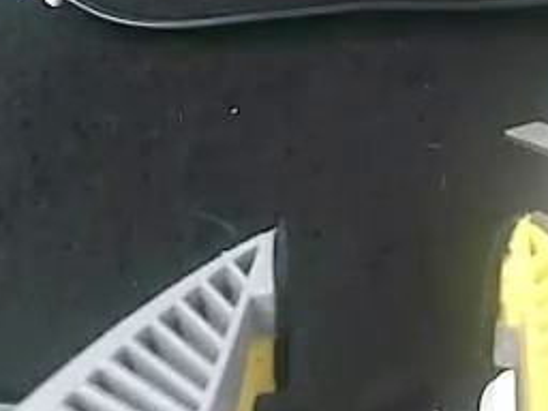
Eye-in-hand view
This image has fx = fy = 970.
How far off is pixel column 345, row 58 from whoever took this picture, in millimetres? 207
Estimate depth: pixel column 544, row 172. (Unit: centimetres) 19.5
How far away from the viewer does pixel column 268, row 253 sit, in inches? 4.5
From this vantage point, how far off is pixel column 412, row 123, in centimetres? 20.0
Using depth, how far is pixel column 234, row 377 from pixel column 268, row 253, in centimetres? 1.7
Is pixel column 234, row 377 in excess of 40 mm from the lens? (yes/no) Yes
